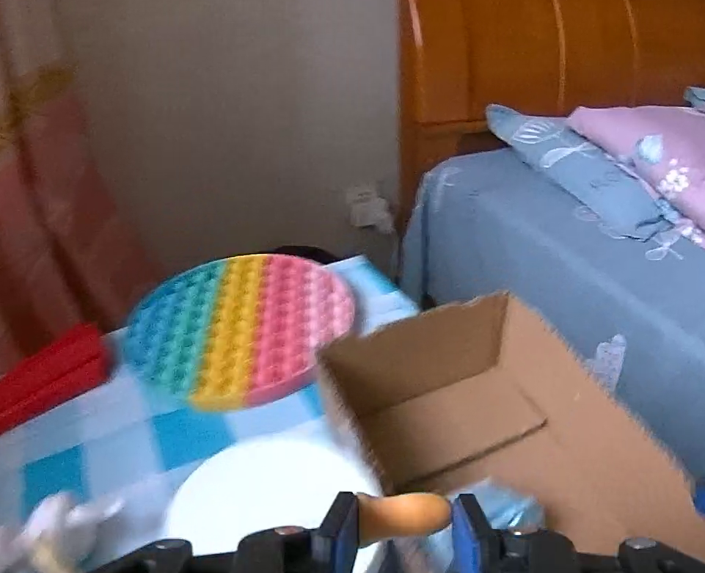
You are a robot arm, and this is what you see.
Query: Compare the depth of the spot at pixel (68, 321) and the spot at pixel (361, 228); which is closer to the camera?
Result: The spot at pixel (68, 321).
Query: From this vantage point, how far off is the spot at pixel (204, 520)?
Result: 21.8 cm.
Query: How far does the spot at pixel (52, 435) sit from the spot at pixel (204, 520)?
Result: 22.1 cm.
